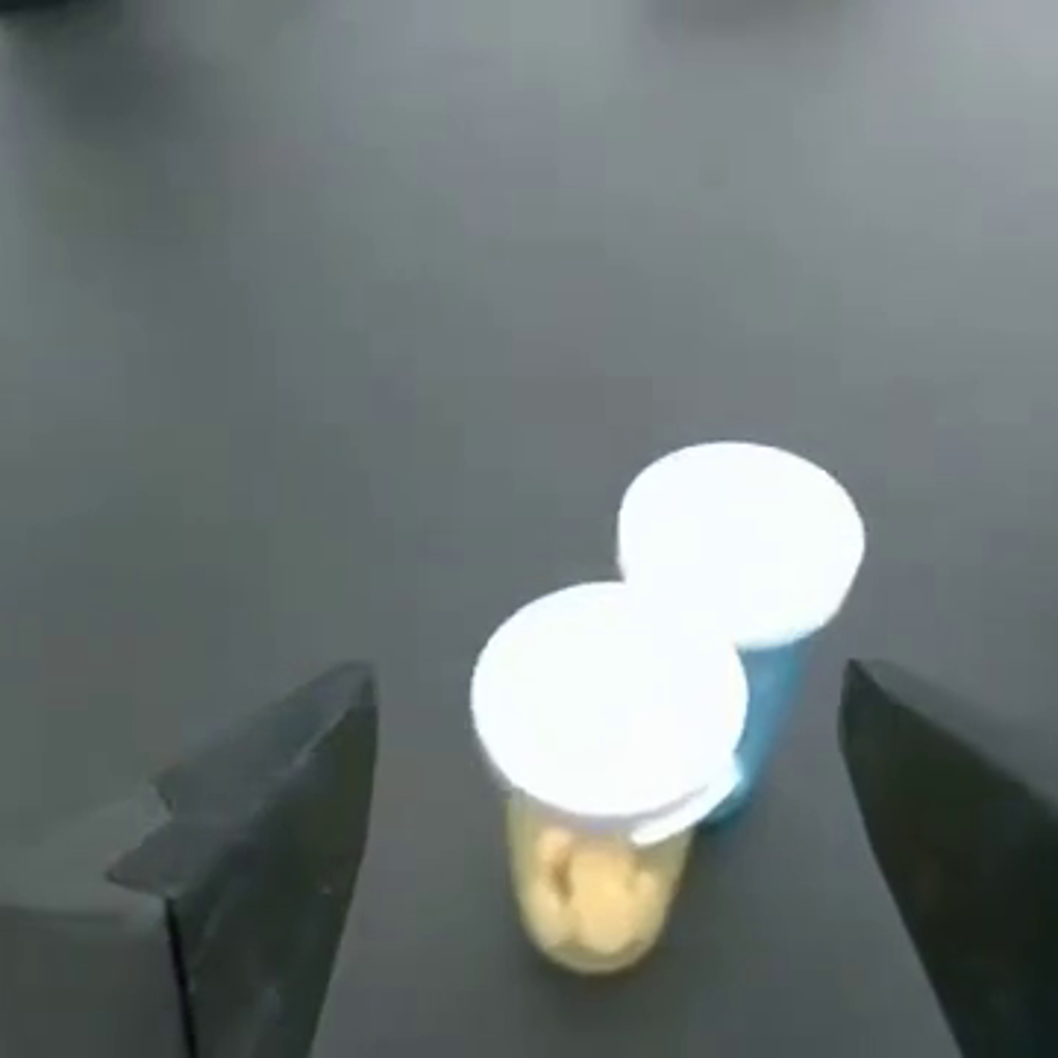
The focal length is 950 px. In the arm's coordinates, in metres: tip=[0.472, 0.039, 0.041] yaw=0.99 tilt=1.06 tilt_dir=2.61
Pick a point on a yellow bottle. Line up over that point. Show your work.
Yellow bottle: pixel (601, 771)
Spot straight below the gripper: (606, 696)
Offset right in the picture ≈ -0.001 m
Offset up in the picture ≈ -0.014 m
Picture right, in the arm's axes = (cos(yaw), sin(yaw)) = (cos(0.99), sin(0.99)) = (0.549, 0.836)
Picture up, in the arm's axes = (-sin(yaw), cos(yaw)) = (-0.836, 0.549)
Move = offset right × picture right + offset up × picture up = -0.001 × (0.549, 0.836) + (-0.014) × (-0.836, 0.549) = (0.011, -0.009) m
Goal = tip + move = (0.472, 0.039) + (0.011, -0.009) = (0.483, 0.030) m
Distance to move = √(0.011² + (-0.009)²) = 0.014 m
Already lined up (within 0.02 m)? 0.014 < 0.02, so yes
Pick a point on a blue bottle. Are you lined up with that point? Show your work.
Blue bottle: pixel (747, 592)
Spot straight below the gripper: (606, 696)
Offset right in the picture ≈ 0.017 m
Offset up in the picture ≈ 0.007 m
Picture right, in the arm's axes = (cos(yaw), sin(yaw)) = (cos(0.99), sin(0.99)) = (0.549, 0.836)
Picture up, in the arm's axes = (-sin(yaw), cos(yaw)) = (-0.836, 0.549)
Move = offset right × picture right + offset up × picture up = 0.017 × (0.549, 0.836) + 0.007 × (-0.836, 0.549) = (0.003, 0.018) m
Goal = tip + move = (0.472, 0.039) + (0.003, 0.018) = (0.475, 0.057) m
Distance to move = √(0.003² + 0.018²) = 0.018 m
Lined up (within 0.02 m)? 0.018 < 0.02, so yes
